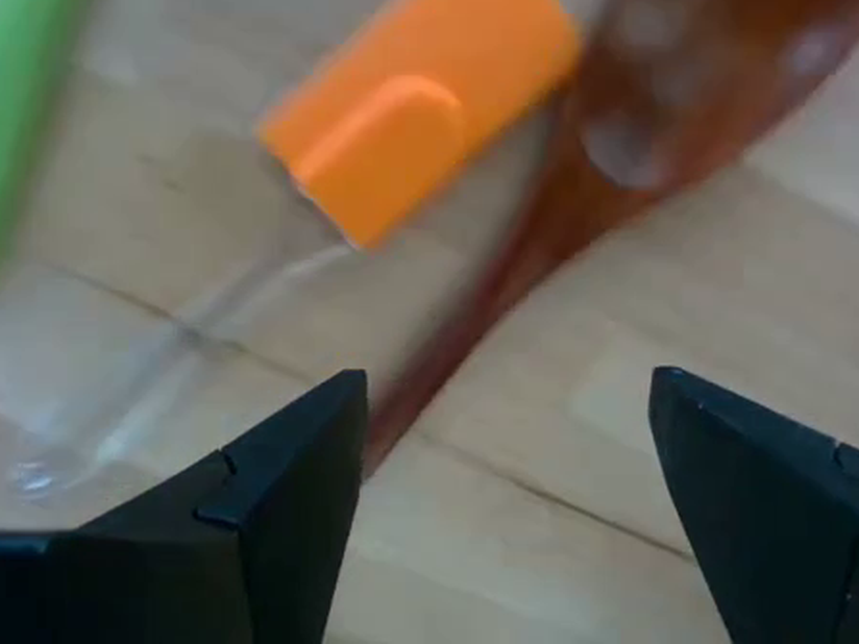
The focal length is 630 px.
the brown wooden spoon near 698,68 horizontal side vs hand: Right.
the orange spatula near 419,97 L/R: Left.
measured depth of the brown wooden spoon near 698,68: 4 in.
the orange spatula near 419,97 up/down from approach axis (gripper frame): 2 in up.
